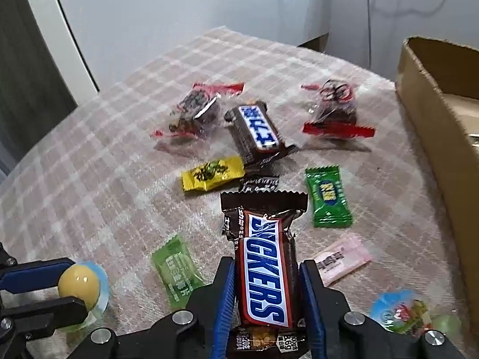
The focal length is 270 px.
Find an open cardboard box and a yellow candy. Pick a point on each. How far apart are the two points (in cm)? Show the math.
Open cardboard box: at (440, 127), depth ~ 15.1 cm
Yellow candy: at (213, 174), depth ~ 19.0 cm
Offset across the image ~ 15.7 cm
Depth offset = 19.0 - 15.1 = 3.9 cm
Straight-line distance = sqrt(offset across the image**2 + depth offset**2) = sqrt(15.7**2 + 3.9**2) = 16.2 cm
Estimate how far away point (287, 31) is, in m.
0.550
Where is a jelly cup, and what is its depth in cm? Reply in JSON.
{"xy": [80, 277], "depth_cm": 12.0}
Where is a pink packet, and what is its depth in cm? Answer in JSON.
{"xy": [343, 257], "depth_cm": 14.6}
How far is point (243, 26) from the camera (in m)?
0.463
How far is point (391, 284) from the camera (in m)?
0.137
